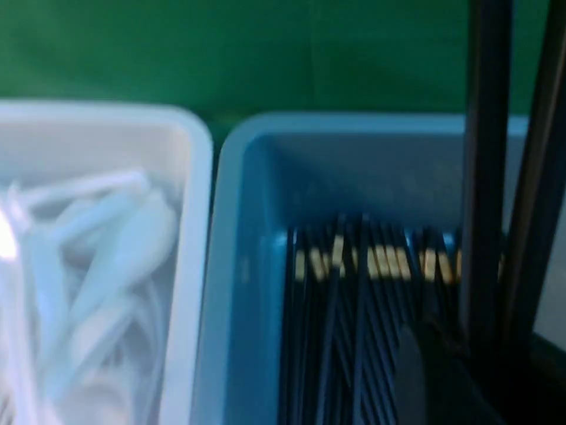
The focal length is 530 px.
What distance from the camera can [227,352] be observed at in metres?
0.255

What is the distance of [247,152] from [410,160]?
0.102 m

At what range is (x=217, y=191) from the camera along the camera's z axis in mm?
304

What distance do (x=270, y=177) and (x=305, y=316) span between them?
9.4 centimetres

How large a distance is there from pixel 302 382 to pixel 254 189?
0.123 meters

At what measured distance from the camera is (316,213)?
38.0 cm

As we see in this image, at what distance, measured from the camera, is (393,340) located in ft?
0.332

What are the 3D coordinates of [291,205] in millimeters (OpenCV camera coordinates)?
(6, -5, 375)

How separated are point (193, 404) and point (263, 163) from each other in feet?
0.515

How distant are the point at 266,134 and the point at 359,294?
120 millimetres

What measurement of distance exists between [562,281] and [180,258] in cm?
23.4

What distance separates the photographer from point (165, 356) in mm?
257

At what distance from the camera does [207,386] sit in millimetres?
245

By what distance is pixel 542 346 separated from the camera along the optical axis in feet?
0.318

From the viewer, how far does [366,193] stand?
36.3cm

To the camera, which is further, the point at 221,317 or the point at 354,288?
the point at 354,288

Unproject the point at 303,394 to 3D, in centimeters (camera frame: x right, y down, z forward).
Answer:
(1.2, 11.0, 32.2)

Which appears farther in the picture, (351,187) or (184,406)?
(351,187)

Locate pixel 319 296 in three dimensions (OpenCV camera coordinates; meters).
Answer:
(0.024, 0.055, 0.353)

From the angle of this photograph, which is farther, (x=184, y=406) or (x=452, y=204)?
(x=452, y=204)

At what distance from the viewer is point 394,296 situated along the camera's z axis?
1.160 feet
